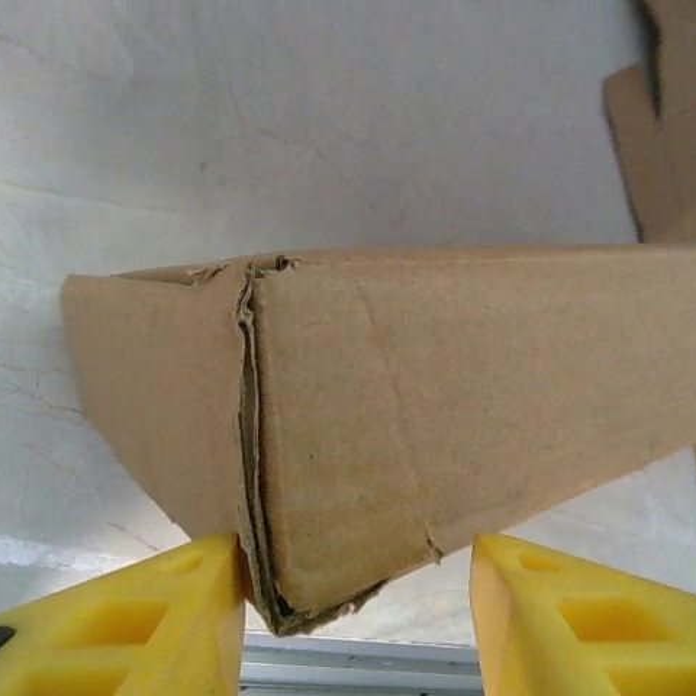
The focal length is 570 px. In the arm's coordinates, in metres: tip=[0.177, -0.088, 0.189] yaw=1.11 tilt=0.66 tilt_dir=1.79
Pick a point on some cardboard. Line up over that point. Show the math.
Cardboard: pixel (354, 409)
Going straight down, the gripper lands at: (361, 565)
Gap right in the picture ≈ -0.003 m
Gap up in the picture ≈ 0.026 m
Picture right, in the arm's axes = (cos(yaw), sin(yaw)) = (cos(1.11), sin(1.11)) = (0.445, 0.896)
Picture up, in the arm's axes = (-sin(yaw), cos(yaw)) = (-0.896, 0.445)
Move = gap right × picture right + gap up × picture up = -0.003 × (0.445, 0.896) + 0.026 × (-0.896, 0.445) = (-0.025, 0.009) m
Target = tip + move = (0.177, -0.088) + (-0.025, 0.009) = (0.152, -0.079) m
Distance to move = √((-0.025)² + 0.009²) = 0.027 m
Lined up to begin with (within 0.02 m)? 0.027 ≥ 0.02, so no
